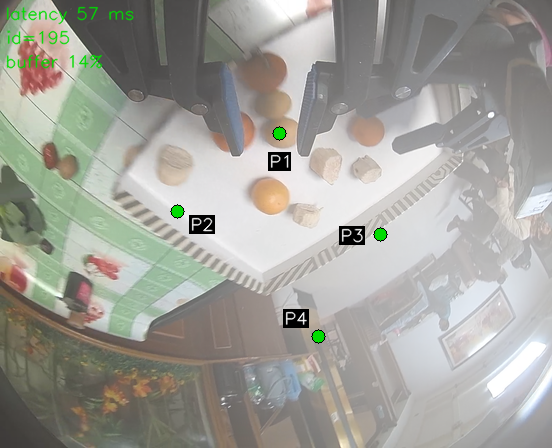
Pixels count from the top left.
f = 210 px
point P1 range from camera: 157 mm
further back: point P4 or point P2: Point P4
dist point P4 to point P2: 2184 mm
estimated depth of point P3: 1836 mm
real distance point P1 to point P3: 1988 mm
